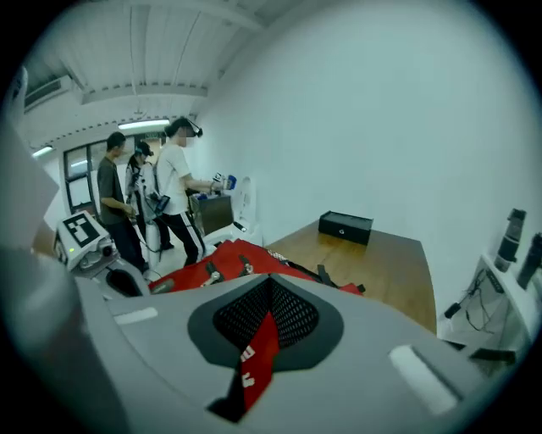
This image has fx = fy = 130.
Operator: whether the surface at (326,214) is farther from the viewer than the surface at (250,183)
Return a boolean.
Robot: false
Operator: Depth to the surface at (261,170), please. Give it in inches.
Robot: 44.1 inches
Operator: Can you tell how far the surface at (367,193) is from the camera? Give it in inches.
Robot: 21.8 inches
